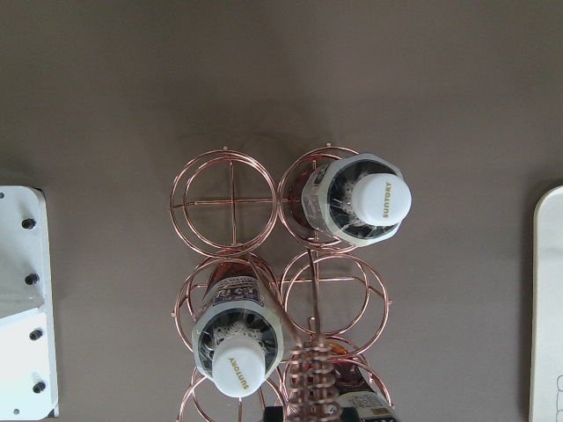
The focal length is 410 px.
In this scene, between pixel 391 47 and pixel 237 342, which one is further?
pixel 391 47

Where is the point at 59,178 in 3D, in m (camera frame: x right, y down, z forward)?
(-0.238, -0.037, 0.437)

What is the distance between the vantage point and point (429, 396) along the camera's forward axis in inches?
18.26

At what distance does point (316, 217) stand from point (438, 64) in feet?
0.803

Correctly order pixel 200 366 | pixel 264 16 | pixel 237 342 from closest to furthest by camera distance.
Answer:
pixel 237 342, pixel 200 366, pixel 264 16

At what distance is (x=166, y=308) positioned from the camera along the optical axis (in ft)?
1.482

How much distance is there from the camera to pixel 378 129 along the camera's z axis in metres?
0.436

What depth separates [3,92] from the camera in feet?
1.406

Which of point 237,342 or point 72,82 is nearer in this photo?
point 237,342

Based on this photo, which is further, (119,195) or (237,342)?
(119,195)

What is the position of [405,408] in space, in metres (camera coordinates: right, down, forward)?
(0.141, 0.222, 0.465)

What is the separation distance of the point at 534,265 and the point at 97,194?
0.483 m

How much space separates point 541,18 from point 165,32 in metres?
0.394

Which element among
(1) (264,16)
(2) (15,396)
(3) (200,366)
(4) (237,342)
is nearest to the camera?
(4) (237,342)

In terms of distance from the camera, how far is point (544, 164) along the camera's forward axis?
17.36 inches

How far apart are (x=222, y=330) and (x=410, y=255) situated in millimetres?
262

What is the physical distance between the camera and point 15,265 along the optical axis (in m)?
0.436

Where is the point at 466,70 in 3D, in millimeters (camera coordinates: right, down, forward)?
(195, -151, 431)

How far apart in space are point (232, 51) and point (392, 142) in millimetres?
194

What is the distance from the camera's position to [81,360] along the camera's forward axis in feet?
1.497

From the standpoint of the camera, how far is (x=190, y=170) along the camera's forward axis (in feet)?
1.438

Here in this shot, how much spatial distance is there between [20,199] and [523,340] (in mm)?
570

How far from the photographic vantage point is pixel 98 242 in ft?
1.457
